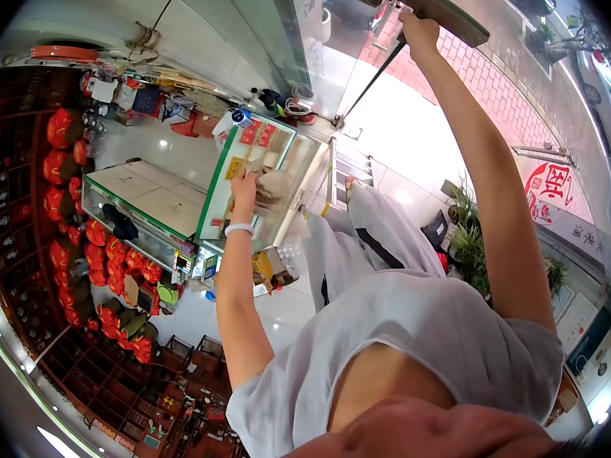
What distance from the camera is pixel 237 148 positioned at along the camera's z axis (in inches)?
51.98

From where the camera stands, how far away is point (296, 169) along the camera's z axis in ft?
5.579

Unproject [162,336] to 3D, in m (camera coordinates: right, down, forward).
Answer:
(-2.136, 1.621, 2.765)

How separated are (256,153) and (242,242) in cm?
112.5

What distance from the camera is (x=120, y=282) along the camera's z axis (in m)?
2.324

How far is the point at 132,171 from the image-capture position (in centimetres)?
181.4

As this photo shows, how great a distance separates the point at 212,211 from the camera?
4.684 feet

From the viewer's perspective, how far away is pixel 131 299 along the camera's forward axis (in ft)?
7.382

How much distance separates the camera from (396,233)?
573 mm

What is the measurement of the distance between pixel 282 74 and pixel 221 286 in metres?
1.608

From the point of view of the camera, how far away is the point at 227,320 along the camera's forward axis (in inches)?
13.20

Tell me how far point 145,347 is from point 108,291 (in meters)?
0.983

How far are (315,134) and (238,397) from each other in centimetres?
212.3

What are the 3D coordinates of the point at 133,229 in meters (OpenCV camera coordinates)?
(-1.336, 0.005, 1.460)

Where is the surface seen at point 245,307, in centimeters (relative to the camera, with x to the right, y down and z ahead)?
(-9.8, 12.8, 36.1)

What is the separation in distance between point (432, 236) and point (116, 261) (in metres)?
3.602

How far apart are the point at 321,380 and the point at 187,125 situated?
2375 millimetres

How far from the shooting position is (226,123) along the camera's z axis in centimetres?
176.6
